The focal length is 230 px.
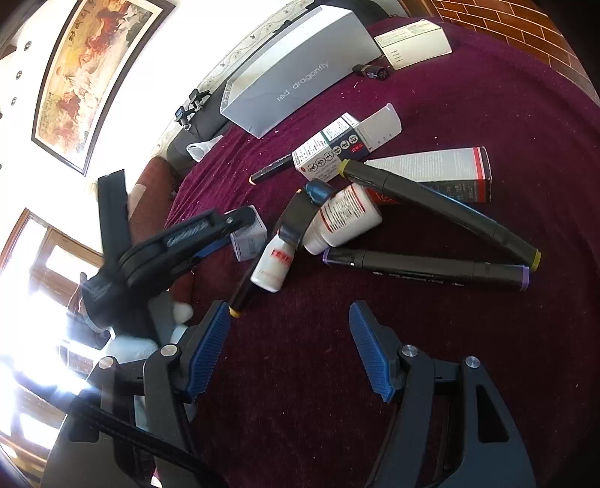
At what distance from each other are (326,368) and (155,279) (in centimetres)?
13.2

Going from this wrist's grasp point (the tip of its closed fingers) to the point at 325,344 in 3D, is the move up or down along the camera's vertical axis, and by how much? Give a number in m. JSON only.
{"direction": "down", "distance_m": 0.033}

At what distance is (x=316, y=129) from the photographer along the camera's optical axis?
29.2 cm

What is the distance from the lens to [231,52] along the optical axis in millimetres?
1090

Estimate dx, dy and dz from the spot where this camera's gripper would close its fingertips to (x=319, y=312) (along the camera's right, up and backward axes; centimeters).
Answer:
(2.2, -1.3, -4.2)

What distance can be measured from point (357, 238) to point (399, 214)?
38mm

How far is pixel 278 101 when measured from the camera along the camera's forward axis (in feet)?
1.103

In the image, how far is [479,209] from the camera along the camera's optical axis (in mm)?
112

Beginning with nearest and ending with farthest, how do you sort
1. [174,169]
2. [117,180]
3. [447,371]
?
1. [447,371]
2. [117,180]
3. [174,169]

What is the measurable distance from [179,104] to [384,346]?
6.139 ft

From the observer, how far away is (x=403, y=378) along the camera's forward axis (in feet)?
0.207

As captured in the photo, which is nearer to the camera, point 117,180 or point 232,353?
point 117,180

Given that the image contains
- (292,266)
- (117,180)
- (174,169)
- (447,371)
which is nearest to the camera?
(447,371)

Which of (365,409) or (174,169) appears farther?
(174,169)

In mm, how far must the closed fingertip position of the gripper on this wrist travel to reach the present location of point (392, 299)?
66

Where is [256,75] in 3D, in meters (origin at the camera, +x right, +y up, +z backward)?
(-0.071, 0.385, -0.413)

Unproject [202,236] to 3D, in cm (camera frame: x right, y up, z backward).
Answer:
(-6.0, 0.7, -15.4)

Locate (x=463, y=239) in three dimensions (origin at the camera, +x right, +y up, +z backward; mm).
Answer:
(111, 5, -116)

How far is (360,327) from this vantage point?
0.322 ft

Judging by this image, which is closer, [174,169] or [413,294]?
[413,294]

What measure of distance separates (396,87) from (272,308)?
29.5 centimetres

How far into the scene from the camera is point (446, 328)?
0.104 m

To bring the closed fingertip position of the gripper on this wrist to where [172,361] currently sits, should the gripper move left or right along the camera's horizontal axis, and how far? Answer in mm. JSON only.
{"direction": "left", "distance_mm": 42}

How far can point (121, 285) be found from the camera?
12.0cm

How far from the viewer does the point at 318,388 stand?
14.1cm

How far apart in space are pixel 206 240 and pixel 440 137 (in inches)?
8.28

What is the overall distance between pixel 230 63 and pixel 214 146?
105.3 cm
